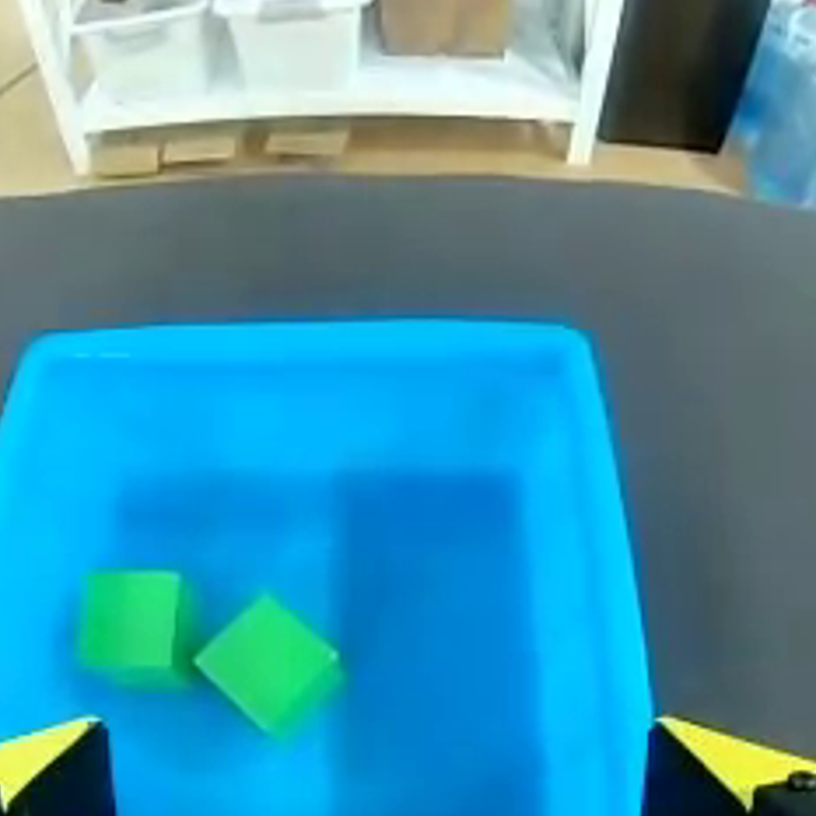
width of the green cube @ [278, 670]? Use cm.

3.2

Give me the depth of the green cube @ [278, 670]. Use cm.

19.5

